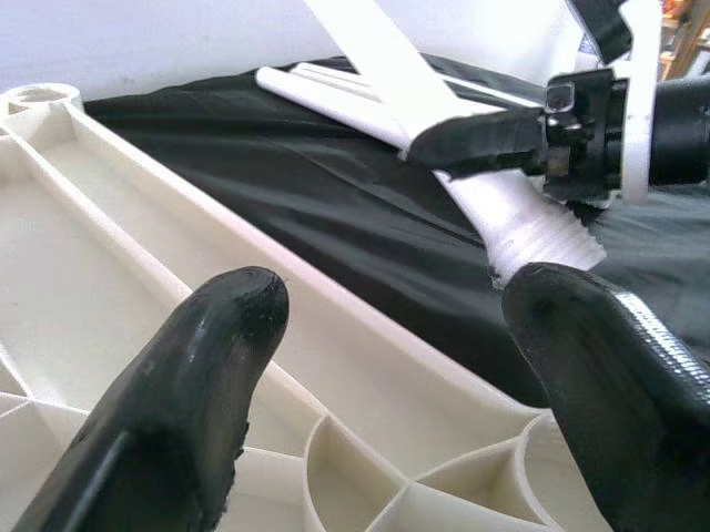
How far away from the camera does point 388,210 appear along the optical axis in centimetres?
41.3

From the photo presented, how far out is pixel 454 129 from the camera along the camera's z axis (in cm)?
22.4

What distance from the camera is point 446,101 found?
10.40 inches

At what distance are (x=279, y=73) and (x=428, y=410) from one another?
0.554m

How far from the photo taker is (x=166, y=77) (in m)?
0.586

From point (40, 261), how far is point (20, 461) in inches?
6.04

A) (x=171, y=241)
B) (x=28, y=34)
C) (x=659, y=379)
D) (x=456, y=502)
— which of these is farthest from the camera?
(x=28, y=34)

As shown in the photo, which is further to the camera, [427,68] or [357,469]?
[427,68]

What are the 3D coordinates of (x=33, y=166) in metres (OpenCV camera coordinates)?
(-0.250, -0.074, 0.345)

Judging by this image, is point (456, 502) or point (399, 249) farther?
point (399, 249)

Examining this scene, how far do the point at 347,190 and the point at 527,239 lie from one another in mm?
231

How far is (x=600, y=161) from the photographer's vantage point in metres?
0.203

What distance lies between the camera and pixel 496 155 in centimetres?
21.8

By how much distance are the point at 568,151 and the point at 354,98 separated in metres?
0.386

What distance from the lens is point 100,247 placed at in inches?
11.47

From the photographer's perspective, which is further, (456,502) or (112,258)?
(112,258)

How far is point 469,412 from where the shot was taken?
204 mm

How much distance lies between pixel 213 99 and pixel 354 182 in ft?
0.849

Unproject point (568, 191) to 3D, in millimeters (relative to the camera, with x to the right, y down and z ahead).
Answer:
(102, -35, 219)

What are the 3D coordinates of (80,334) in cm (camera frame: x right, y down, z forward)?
(-14.7, 3.8, 23.7)

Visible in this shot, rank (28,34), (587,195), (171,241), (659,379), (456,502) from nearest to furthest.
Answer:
(659,379) → (456,502) → (587,195) → (171,241) → (28,34)

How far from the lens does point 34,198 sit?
332 mm
